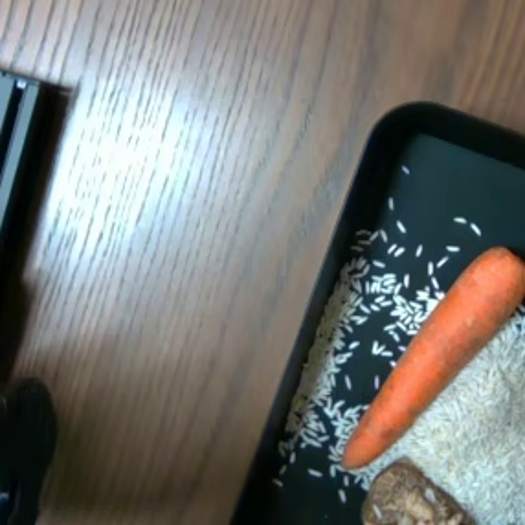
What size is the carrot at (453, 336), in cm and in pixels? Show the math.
Physical size ≈ 13.5 cm
Endpoints: (351, 468), (515, 256)
Size in the image = sqrt((515 - 351)^2 + (468 - 256)^2) = 268 px
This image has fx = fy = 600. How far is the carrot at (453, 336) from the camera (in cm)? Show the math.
Depth = focal length * physical size / size in the image = 600 * 13.5 / 268 = 30.2 cm
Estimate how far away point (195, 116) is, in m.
0.310
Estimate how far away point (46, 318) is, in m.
0.317
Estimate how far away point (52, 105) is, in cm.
31.0
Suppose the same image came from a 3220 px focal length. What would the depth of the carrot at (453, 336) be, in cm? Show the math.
Depth = focal length * physical size / size in the image = 3220 * 13.5 / 268 = 162.2 cm
